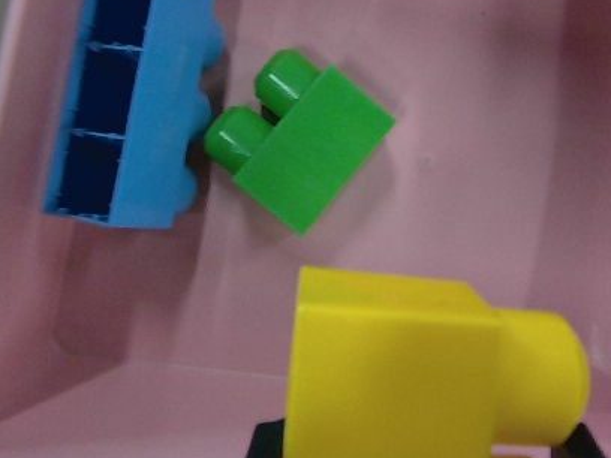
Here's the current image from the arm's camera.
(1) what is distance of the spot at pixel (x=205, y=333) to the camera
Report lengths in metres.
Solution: ~0.321 metres
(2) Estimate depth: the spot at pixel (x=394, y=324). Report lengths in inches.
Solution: ~5.1 inches
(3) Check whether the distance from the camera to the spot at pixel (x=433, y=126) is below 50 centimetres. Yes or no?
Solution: Yes
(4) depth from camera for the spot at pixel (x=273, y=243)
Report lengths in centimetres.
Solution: ~32.2 centimetres
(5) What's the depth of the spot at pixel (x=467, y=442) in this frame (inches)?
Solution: ~5.2 inches
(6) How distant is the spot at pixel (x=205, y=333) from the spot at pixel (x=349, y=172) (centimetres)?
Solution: ~9.9 centimetres
